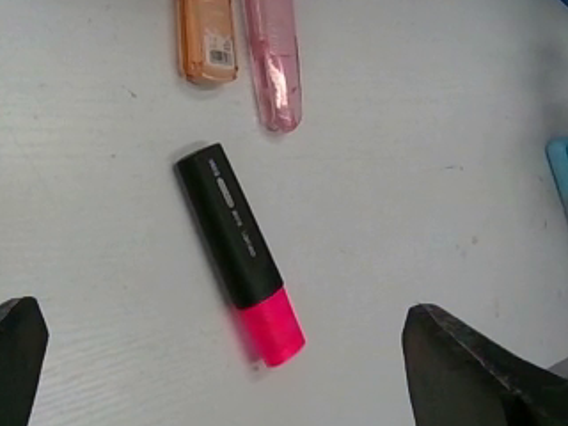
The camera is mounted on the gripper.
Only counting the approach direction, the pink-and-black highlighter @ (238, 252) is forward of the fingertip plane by 0.112 meters.
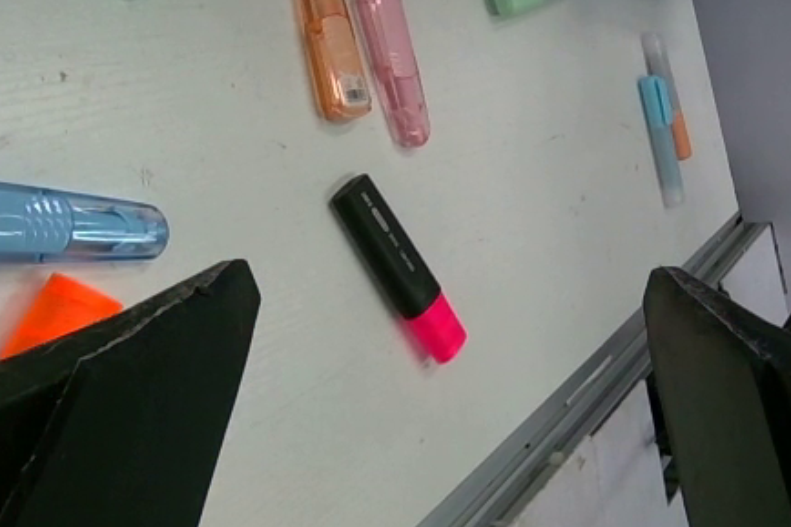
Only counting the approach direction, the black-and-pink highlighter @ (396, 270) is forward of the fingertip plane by 0.113 meters.
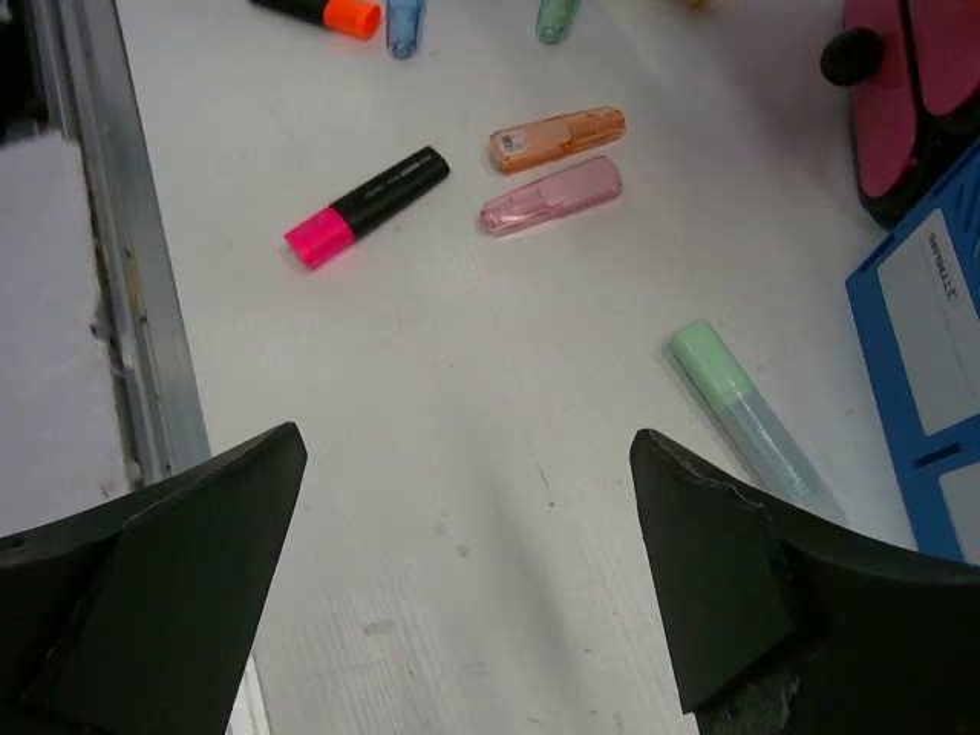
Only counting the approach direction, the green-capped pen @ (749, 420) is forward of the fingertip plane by 0.084 meters.
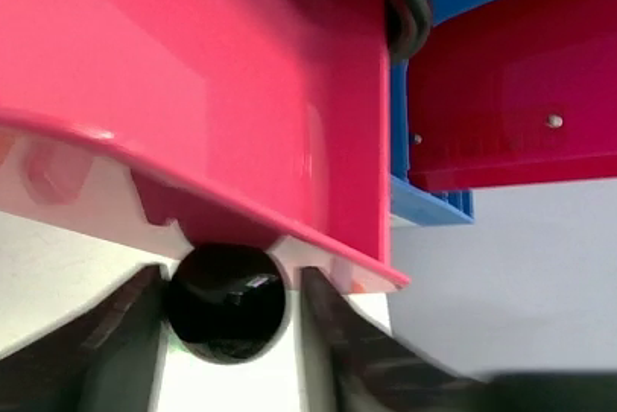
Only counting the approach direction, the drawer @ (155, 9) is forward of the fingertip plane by 0.070 meters.
